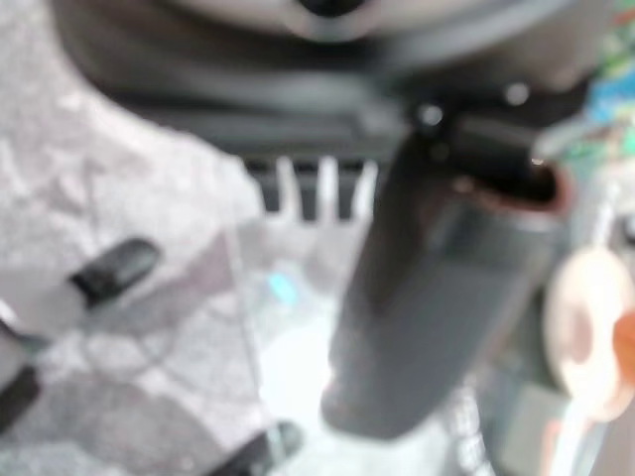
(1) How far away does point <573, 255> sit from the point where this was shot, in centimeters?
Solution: 34.7 centimeters
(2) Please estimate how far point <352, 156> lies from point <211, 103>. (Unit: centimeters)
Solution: 3.9 centimeters
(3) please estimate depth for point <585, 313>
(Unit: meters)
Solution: 0.345 meters
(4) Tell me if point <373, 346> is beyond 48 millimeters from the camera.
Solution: yes
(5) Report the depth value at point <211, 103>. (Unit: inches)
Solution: 2.0 inches
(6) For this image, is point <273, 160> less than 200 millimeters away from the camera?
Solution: yes
